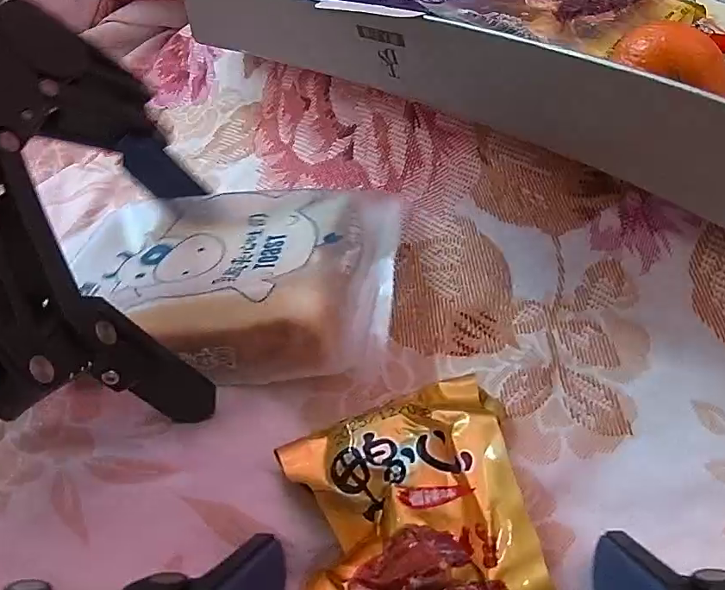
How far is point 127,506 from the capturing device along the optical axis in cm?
16.7

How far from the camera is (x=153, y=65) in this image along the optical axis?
0.405 m

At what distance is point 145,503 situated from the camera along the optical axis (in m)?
0.168

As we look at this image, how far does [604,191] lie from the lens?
0.631 feet

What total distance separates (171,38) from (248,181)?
18.3cm

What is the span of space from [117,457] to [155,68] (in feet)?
0.977

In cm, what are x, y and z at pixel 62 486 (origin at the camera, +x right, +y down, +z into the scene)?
(-9.4, 5.5, 17.5)

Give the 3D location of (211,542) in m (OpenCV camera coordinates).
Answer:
(-0.041, 0.063, 0.156)

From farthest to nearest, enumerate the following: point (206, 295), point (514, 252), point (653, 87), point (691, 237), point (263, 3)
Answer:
1. point (263, 3)
2. point (514, 252)
3. point (206, 295)
4. point (691, 237)
5. point (653, 87)

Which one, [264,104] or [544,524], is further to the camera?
[264,104]

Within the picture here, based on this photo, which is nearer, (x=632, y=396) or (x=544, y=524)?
(x=544, y=524)

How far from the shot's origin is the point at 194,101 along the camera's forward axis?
36.6 cm

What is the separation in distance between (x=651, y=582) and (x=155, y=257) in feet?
0.609

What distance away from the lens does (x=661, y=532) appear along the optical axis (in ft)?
0.477

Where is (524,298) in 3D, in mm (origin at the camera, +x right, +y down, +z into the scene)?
(55, 0, 214)

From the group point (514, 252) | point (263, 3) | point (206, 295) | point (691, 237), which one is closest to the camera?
point (691, 237)

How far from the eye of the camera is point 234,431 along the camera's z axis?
0.607 feet

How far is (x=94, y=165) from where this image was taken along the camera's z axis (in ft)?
1.109

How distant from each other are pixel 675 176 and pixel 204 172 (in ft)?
0.768

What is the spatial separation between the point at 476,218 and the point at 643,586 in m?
0.160

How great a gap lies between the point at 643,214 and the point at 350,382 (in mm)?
105

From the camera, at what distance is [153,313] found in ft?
0.637

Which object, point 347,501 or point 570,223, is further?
point 570,223
